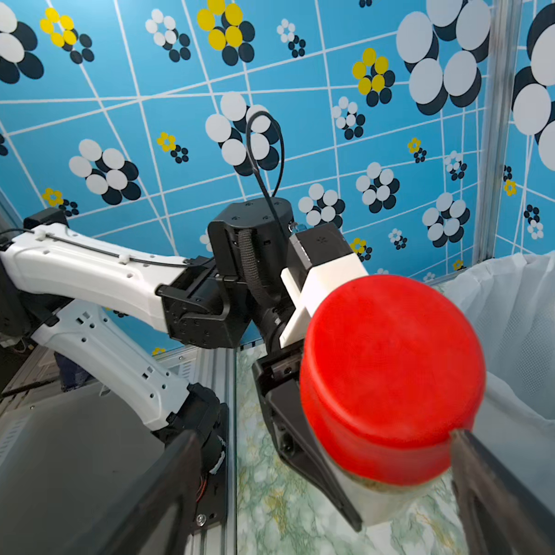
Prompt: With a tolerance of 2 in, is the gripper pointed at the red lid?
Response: yep

